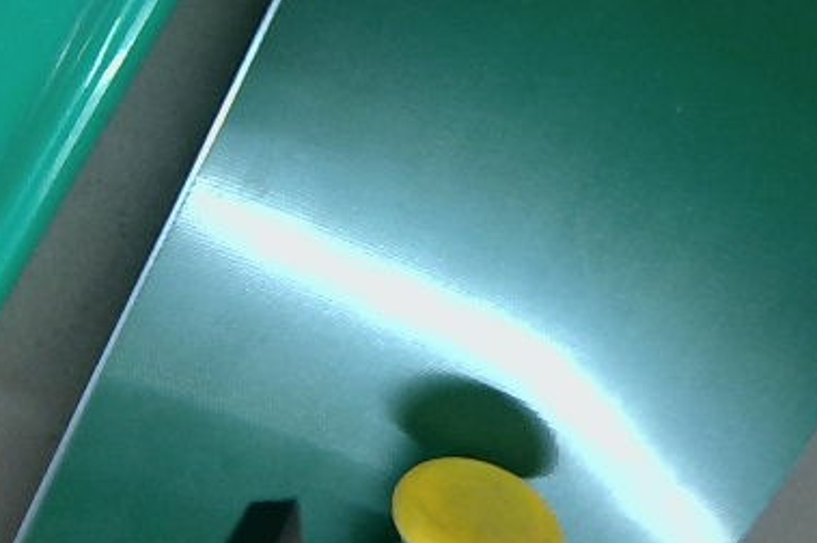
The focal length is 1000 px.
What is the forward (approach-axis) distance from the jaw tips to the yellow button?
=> 4.8 centimetres
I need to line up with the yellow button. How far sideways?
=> left by 2.4 centimetres
